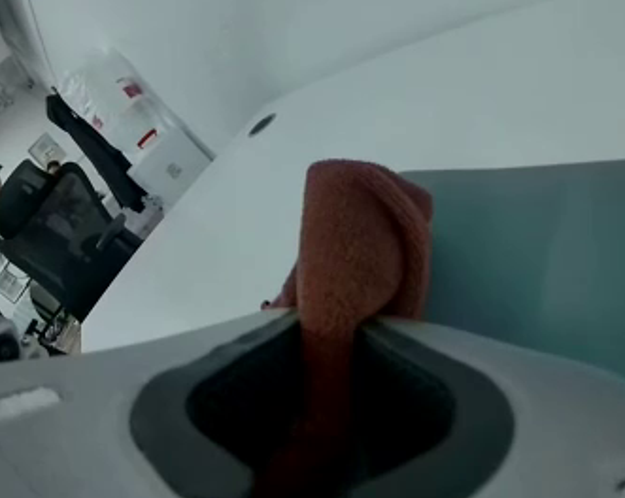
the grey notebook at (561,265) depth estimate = 9.3 cm
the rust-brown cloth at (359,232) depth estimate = 10.3 cm
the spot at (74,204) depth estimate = 98.9 cm
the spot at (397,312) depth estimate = 10.9 cm
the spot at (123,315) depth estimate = 37.4 cm
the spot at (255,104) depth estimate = 70.7 cm
